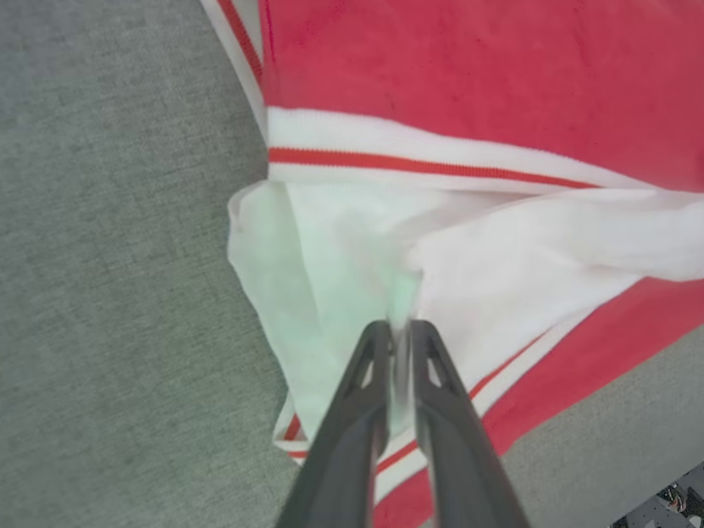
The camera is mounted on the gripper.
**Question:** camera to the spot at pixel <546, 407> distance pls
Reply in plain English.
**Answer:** The z-distance from the camera to the spot at pixel <546, 407> is 183 millimetres.

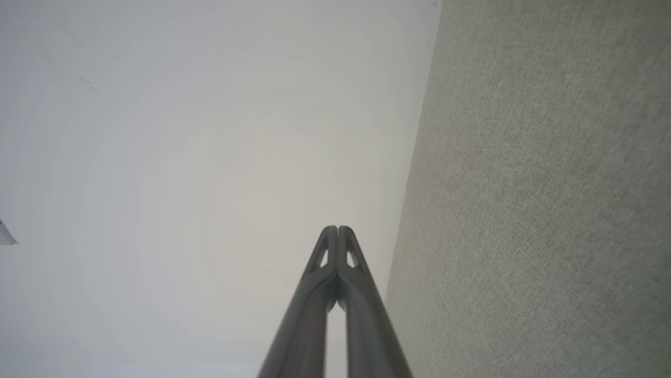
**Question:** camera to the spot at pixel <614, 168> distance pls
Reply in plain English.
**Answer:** The z-distance from the camera to the spot at pixel <614, 168> is 110 millimetres.

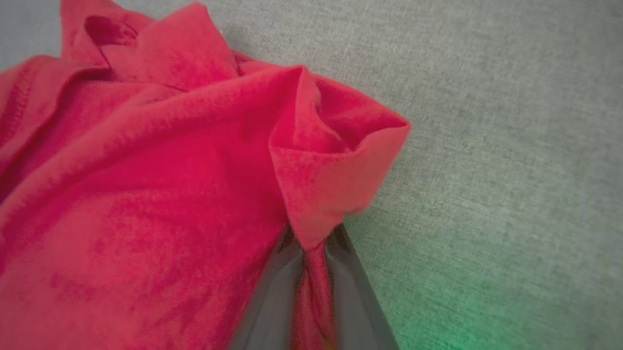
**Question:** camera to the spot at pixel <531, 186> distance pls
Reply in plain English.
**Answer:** The z-distance from the camera to the spot at pixel <531, 186> is 80 millimetres.

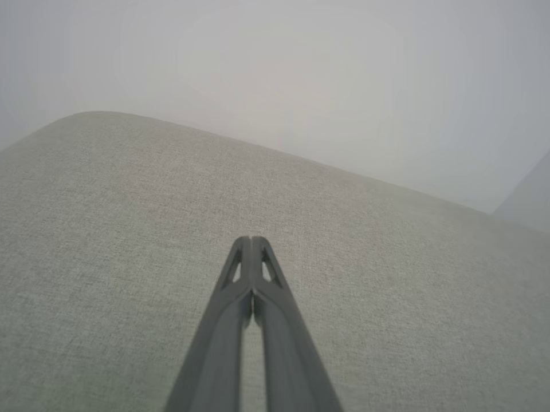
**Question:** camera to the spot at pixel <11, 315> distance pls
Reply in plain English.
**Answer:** The z-distance from the camera to the spot at pixel <11, 315> is 163 millimetres.

